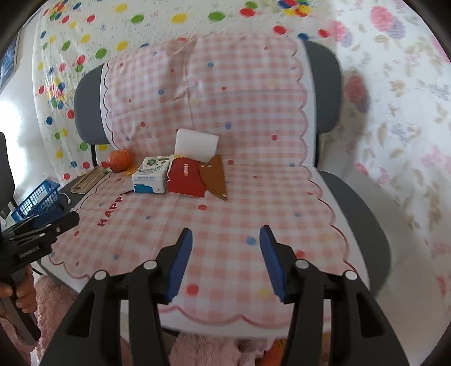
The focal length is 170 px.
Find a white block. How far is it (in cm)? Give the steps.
Location: (194, 145)
Edge pixels: (175, 141), (216, 150)
Size in the image = sqrt((216 - 175)**2 + (150 - 141)**2) = 42 px
Real size ~ 10.3 cm
Distance = focal length * real size / size in the image = 170 * 10.3 / 42 = 41.7 cm
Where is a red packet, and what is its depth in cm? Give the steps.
Location: (183, 176)
Edge pixels: (167, 173), (200, 178)
Size in the image = sqrt((200 - 167)**2 + (178 - 173)**2) = 33 px
Real size ~ 6.9 cm
Distance = focal length * real size / size in the image = 170 * 6.9 / 33 = 35.5 cm
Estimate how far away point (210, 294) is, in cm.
17.7
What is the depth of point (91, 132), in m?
0.419
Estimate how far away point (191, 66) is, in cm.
33.2
